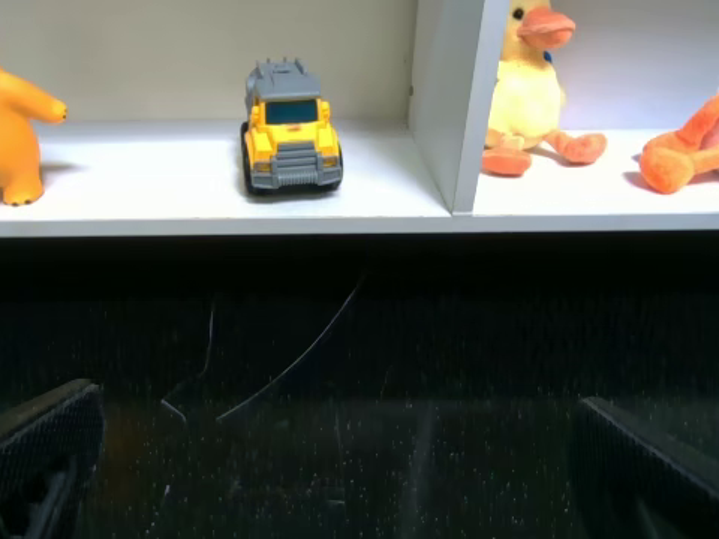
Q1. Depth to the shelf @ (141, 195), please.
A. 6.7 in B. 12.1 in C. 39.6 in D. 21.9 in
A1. B. 12.1 in

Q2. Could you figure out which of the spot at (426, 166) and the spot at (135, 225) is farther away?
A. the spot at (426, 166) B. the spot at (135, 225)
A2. A. the spot at (426, 166)

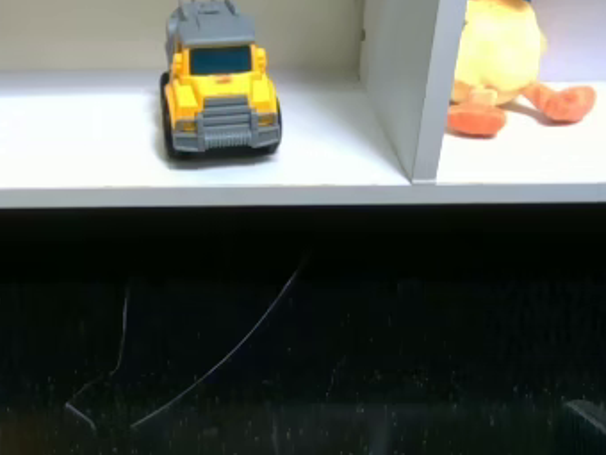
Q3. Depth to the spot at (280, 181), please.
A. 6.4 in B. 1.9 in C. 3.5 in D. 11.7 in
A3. D. 11.7 in

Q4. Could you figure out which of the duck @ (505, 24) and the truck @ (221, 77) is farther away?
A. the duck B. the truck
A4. A. the duck

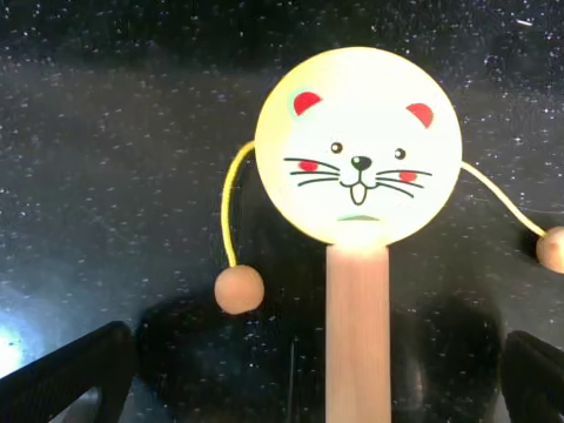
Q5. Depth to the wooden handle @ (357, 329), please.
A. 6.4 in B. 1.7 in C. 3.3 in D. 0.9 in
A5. C. 3.3 in

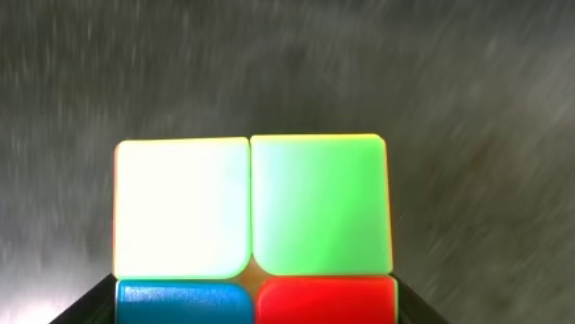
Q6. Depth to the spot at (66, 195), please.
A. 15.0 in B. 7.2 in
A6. B. 7.2 in

